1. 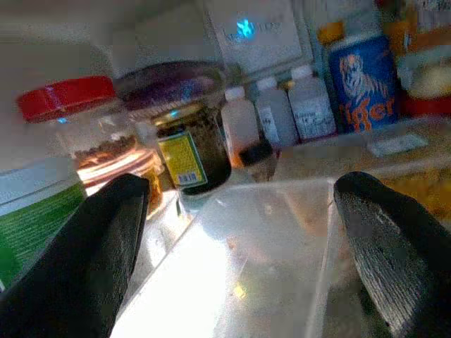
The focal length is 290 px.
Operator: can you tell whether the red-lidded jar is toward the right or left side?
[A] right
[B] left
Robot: B
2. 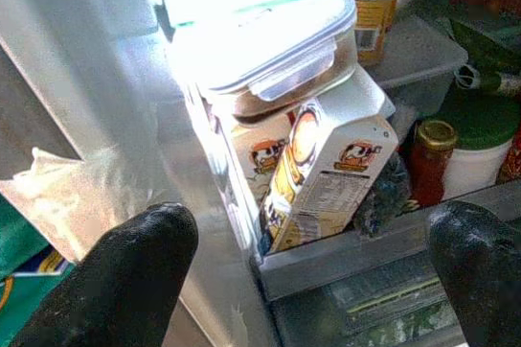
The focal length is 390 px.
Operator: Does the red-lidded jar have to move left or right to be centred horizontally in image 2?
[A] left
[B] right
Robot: A
